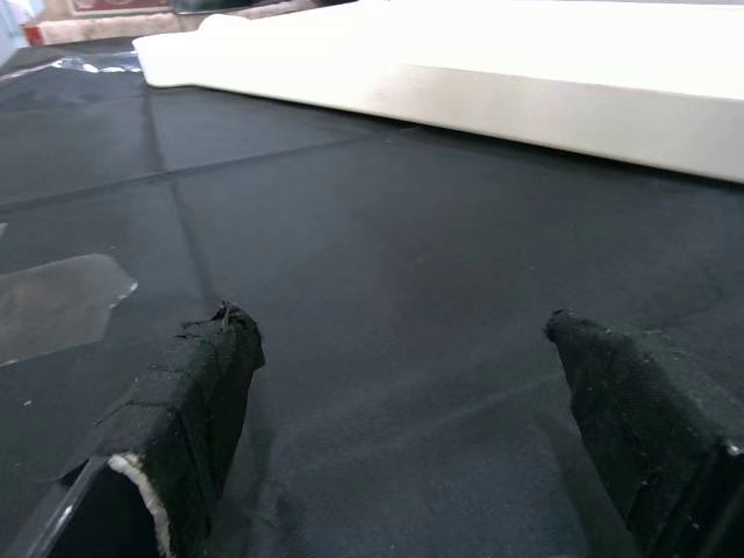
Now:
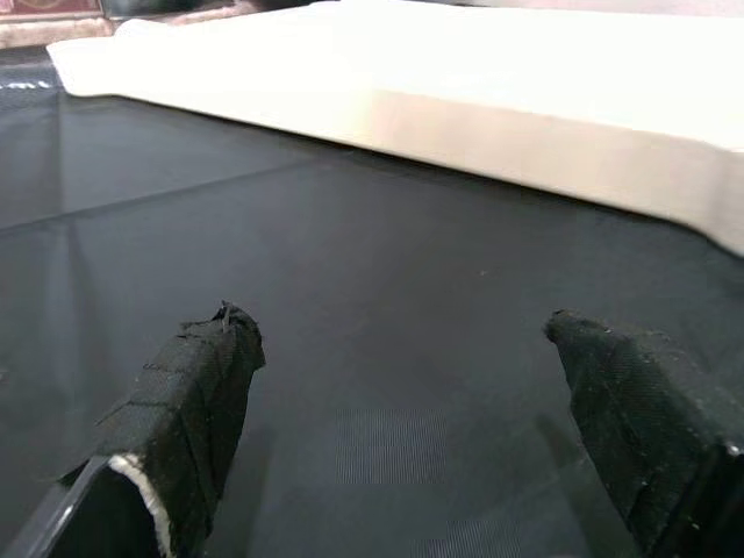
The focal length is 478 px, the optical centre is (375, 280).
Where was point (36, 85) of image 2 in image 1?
[125, 69]
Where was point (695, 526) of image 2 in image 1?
on the gripper
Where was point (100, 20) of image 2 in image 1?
[170, 14]
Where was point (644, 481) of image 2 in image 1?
on the gripper
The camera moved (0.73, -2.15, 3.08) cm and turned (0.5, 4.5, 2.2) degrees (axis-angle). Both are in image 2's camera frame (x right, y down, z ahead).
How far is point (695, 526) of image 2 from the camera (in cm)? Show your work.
Match in image 1: it moves with the camera, so can't triangulate
Estimated depth ≈ 6.3 cm
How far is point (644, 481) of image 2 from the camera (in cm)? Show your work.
Match in image 1: it moves with the camera, so can't triangulate
Estimated depth ≈ 7.2 cm
